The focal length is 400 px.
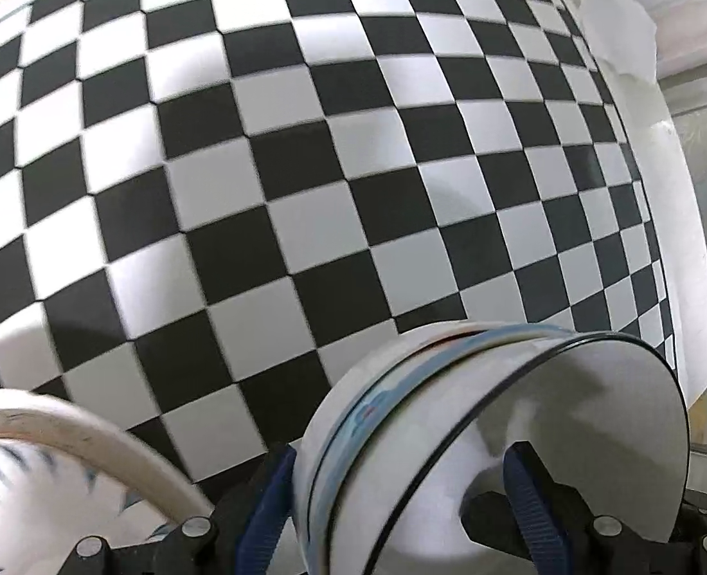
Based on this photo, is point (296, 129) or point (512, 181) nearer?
point (296, 129)

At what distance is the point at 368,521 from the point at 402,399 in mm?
27

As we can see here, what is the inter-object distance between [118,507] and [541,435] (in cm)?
17.3

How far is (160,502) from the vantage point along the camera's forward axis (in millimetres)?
118

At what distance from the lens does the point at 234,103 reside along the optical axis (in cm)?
18.4

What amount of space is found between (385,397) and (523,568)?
0.098 m

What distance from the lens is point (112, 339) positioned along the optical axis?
0.526ft

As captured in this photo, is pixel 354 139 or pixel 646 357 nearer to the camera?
pixel 646 357

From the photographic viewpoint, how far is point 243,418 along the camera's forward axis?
17.6 cm

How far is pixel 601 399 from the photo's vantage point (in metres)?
0.095

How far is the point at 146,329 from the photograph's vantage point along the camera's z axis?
0.544ft

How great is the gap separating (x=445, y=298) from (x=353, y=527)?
16.2cm

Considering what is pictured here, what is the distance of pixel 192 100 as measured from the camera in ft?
0.583

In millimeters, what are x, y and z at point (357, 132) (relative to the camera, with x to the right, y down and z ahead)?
(1, -85, 203)

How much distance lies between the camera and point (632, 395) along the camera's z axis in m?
0.086

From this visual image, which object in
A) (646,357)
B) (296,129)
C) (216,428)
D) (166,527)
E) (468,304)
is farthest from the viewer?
(468,304)

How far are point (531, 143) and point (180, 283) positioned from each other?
0.769 feet

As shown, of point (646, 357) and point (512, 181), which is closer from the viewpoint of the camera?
point (646, 357)

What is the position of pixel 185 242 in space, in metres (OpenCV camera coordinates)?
(-0.080, -0.023, 0.174)

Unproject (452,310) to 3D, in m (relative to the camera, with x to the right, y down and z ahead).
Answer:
(0.054, 0.012, 0.211)

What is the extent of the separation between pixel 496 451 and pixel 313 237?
0.421 feet

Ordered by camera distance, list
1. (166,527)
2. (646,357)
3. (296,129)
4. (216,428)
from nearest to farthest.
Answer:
(646,357) < (166,527) < (216,428) < (296,129)

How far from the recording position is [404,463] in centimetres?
6.2
